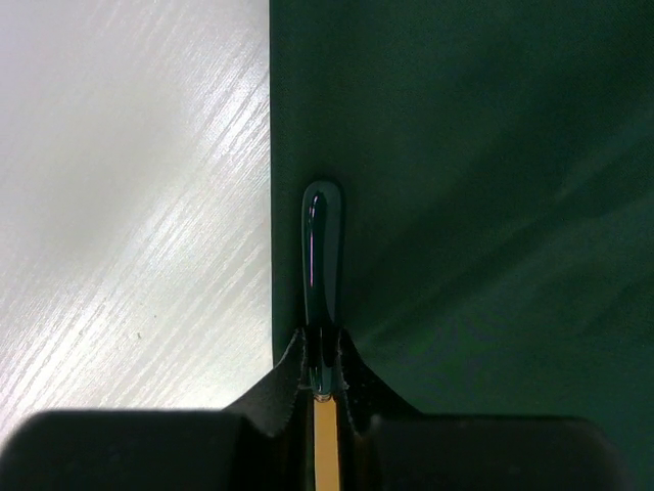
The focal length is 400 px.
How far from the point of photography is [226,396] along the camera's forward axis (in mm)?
180

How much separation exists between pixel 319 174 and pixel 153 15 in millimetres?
71

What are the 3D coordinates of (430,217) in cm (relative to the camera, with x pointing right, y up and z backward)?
(3.7, 1.0, -13.9)

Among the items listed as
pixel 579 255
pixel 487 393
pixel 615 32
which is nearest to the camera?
pixel 615 32

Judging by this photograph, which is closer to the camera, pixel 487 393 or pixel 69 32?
pixel 69 32

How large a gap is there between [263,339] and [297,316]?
0.023 metres

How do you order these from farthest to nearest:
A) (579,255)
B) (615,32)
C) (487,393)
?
(487,393) > (579,255) > (615,32)

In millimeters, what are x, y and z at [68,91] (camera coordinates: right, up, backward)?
(-87, 52, -133)

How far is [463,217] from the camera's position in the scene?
13.9 cm

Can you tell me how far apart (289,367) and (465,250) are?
0.248ft

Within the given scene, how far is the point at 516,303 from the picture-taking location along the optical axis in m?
0.150

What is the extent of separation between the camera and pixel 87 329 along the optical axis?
0.560 feet

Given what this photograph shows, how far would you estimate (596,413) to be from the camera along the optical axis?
166 millimetres

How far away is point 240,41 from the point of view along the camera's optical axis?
0.408ft

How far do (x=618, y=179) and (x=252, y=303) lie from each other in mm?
138

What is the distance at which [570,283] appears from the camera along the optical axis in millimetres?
147

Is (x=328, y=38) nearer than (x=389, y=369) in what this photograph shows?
Yes

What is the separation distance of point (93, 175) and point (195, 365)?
8.8 centimetres

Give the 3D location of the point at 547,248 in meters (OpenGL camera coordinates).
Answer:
(0.079, -0.001, -0.142)

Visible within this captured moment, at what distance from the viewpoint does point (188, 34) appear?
0.124 meters

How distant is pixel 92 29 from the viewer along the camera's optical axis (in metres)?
0.126

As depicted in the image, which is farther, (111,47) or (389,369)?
(389,369)

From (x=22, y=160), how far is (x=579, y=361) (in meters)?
0.226
